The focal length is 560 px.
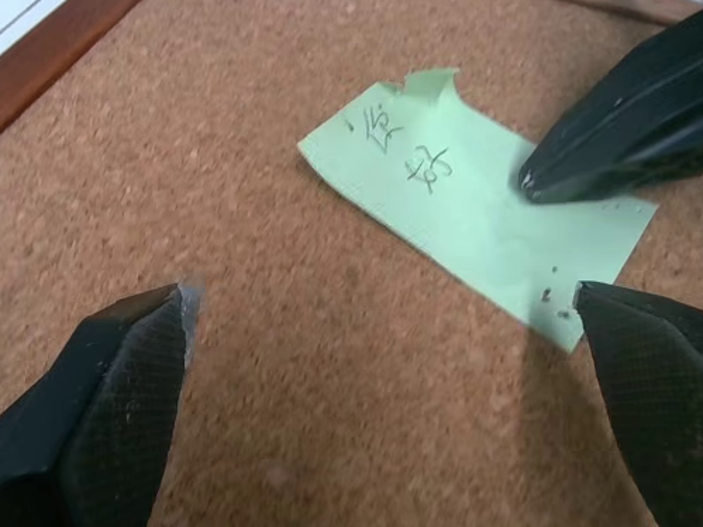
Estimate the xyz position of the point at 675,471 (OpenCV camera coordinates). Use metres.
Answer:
(0.043, 0.028, 0.074)

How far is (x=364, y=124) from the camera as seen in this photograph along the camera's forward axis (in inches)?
5.63

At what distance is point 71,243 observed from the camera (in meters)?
0.117

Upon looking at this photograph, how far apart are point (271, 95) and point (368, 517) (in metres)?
0.107

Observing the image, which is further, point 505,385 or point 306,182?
point 306,182

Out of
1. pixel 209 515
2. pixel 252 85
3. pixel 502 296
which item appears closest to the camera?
pixel 209 515

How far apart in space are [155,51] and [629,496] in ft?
0.514

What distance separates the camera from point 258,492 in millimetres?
93

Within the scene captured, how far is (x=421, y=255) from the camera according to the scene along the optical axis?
0.123 m

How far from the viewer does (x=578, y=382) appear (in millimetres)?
109

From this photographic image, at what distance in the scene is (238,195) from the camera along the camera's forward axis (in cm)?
12.8

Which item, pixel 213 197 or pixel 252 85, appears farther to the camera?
pixel 252 85

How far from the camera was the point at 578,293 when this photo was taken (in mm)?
101

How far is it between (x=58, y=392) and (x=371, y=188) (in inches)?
3.33

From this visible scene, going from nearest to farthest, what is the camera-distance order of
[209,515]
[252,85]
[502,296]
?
[209,515] < [502,296] < [252,85]

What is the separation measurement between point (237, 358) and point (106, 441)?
0.132 ft

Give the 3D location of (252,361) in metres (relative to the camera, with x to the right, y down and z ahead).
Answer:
(-0.019, 0.019, 0.106)

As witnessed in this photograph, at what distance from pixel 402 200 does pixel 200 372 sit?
0.196ft

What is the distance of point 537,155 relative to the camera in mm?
132

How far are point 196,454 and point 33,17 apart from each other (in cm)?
16.8

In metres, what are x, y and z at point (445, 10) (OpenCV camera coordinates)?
(0.031, -0.082, 0.177)

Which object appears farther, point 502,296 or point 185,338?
point 502,296

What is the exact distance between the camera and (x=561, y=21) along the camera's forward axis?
179 mm
